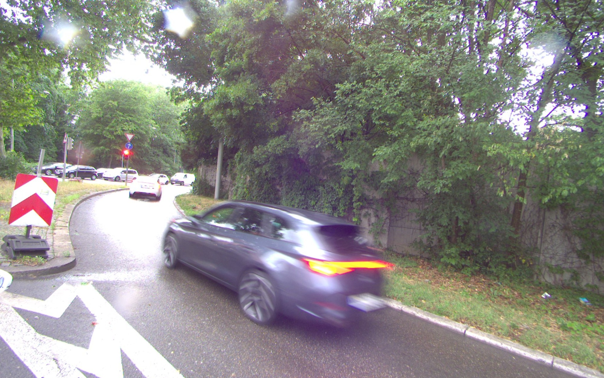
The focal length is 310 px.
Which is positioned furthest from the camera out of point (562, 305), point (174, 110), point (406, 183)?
point (174, 110)

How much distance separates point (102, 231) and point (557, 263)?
11240 mm

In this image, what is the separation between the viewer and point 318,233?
12.0 feet

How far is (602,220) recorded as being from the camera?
6.95 meters

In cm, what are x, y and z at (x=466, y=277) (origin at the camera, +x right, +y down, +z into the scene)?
(377, 178, 719)

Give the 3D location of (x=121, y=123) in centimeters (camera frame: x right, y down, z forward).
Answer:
(-3114, -1217, 5312)

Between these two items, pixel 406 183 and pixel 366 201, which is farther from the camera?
pixel 366 201

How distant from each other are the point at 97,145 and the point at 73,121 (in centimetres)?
954

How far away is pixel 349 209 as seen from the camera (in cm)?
940

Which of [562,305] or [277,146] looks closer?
[562,305]

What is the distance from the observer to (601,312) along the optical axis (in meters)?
5.48

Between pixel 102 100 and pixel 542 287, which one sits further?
pixel 102 100

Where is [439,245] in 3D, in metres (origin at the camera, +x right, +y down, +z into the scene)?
(4.12, 1.41, 9.44)

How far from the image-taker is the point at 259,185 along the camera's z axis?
13418 mm

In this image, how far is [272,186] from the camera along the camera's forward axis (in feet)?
43.6

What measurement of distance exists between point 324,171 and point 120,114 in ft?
182

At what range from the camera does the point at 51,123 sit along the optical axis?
48.5 meters

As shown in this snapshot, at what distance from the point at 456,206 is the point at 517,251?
2023 mm

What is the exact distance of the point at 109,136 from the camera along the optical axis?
51.7m

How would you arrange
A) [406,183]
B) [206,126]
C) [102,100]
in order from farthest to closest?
[102,100], [206,126], [406,183]

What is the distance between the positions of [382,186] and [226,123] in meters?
5.30

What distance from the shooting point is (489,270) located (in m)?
7.60

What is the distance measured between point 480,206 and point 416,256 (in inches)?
94.9
